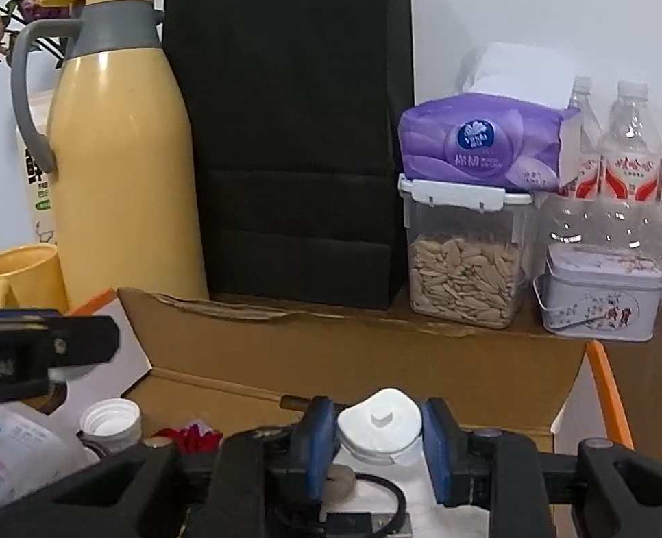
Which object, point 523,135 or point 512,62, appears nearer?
point 523,135

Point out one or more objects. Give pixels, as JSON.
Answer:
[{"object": "white lid", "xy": [381, 421]}]

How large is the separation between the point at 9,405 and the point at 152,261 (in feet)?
0.72

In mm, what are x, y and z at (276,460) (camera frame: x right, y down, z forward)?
(-11, 36, 92)

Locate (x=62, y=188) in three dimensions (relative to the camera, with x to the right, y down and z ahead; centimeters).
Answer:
(-22.6, -6.8, 38.0)

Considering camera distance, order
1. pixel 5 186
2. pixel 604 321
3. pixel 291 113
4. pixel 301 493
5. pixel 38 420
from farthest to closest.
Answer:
pixel 5 186 > pixel 291 113 > pixel 604 321 > pixel 38 420 > pixel 301 493

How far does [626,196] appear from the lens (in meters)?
0.42

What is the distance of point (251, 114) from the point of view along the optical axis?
1.546 feet

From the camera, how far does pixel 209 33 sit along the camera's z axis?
464 mm

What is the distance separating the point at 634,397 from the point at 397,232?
0.820 ft

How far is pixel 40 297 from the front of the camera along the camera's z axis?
0.41 meters

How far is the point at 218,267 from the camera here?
531 mm

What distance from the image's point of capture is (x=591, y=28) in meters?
0.42

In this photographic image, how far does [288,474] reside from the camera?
0.286 feet

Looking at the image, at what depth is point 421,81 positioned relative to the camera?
50.4 centimetres

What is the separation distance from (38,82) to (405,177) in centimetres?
63.8

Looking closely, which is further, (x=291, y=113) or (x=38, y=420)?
(x=291, y=113)

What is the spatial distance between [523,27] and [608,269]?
0.848 feet
